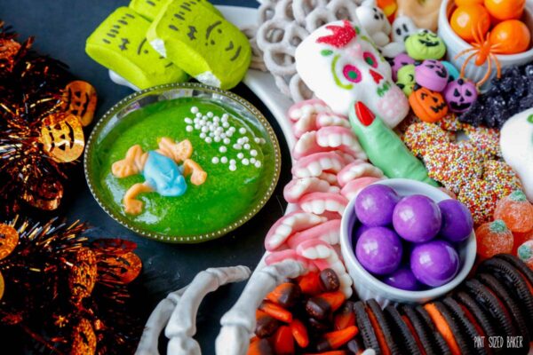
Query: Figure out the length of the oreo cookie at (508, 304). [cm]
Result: About 4.1 cm.
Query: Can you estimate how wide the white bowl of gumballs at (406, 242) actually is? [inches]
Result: About 2.8 in.
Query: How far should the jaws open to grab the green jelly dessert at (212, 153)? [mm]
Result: About 118 mm.
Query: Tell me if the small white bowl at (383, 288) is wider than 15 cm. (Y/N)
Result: N.
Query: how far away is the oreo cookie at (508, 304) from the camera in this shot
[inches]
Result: About 16.9 in.
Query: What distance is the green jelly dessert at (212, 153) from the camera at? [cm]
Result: About 54.7 cm.
